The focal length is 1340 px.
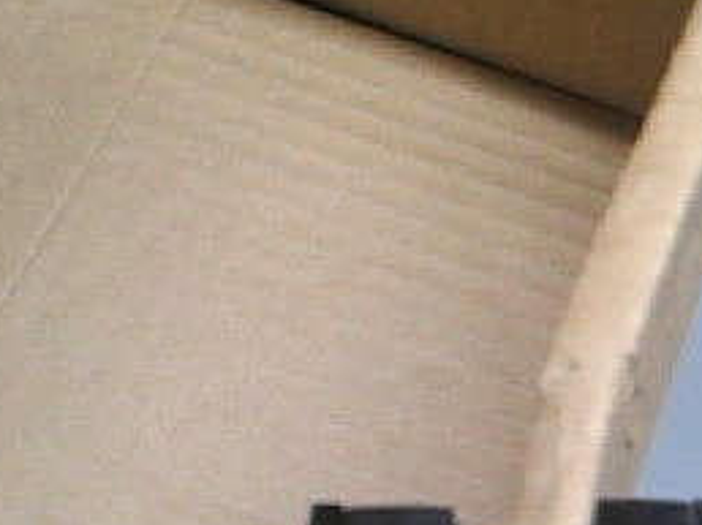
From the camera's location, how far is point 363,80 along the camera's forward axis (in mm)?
339

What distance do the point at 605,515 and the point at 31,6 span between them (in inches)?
11.47

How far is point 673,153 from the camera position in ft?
0.347

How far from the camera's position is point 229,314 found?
0.315m

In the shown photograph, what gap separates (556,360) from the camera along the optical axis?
0.102 metres

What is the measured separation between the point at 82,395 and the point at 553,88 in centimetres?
13.4

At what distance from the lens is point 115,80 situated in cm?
34.6

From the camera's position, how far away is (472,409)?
0.961 ft

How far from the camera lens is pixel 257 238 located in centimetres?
32.1

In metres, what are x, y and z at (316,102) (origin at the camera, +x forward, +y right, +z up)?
(0.337, -0.008, 0.040)

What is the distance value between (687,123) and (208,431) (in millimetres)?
212

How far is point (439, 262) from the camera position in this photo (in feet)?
1.020

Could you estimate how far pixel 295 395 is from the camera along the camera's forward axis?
30.5 centimetres

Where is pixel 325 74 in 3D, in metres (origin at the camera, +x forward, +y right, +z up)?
(0.341, -0.006, 0.047)

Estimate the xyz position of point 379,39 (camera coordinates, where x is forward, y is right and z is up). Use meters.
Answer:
(0.345, 0.007, 0.057)

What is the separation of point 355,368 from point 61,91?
107 mm

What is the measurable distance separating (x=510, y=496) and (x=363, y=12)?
0.429 feet

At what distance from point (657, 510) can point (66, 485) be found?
0.222m
